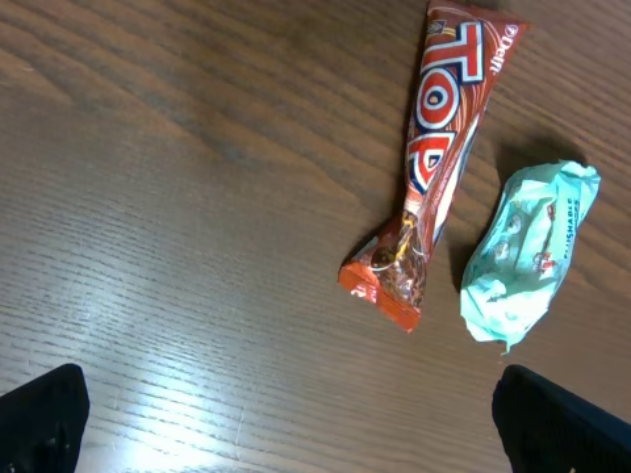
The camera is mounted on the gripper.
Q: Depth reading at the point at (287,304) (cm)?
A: 25.6 cm
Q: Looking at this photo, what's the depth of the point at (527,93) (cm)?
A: 26.5 cm
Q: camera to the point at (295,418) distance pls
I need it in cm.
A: 27.2 cm
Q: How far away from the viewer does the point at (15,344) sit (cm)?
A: 22.3 cm
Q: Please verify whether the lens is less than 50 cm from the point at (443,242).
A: yes
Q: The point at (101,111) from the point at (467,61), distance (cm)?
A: 18.7 cm
